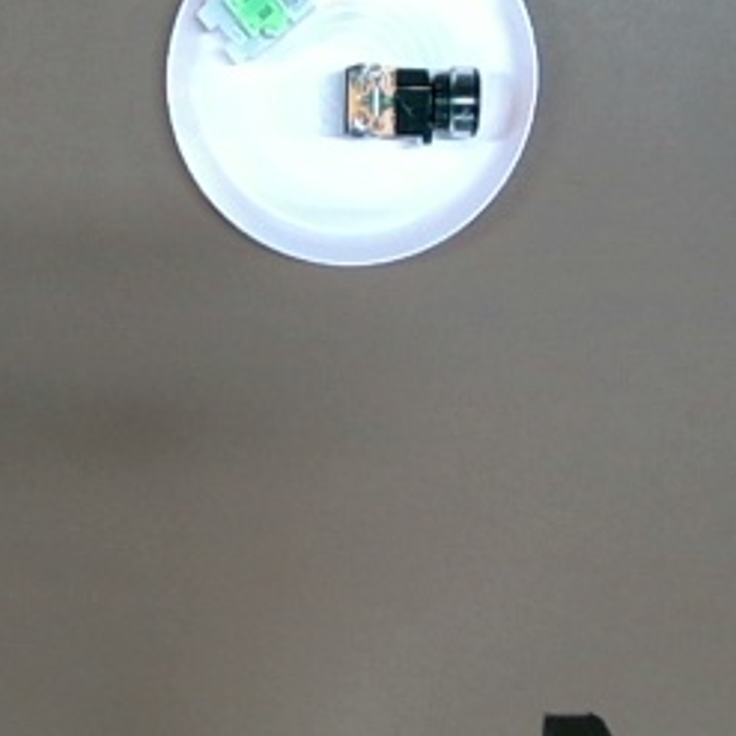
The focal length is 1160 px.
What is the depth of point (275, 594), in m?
0.650
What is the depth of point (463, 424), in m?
0.625
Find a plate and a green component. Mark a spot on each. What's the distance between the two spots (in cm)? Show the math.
Plate: at (427, 1), depth: about 57.8 cm
Green component: at (254, 4), depth: about 55.5 cm
Offset in the image plane: about 8.7 cm
Depth offset = 57.8 - 55.5 = 2.3 cm
Distance = sqrt(offset in the image plane^2 + depth offset^2) = sqrt(8.7^2 + 2.3^2) = 9.0 cm
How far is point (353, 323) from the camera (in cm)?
61.6
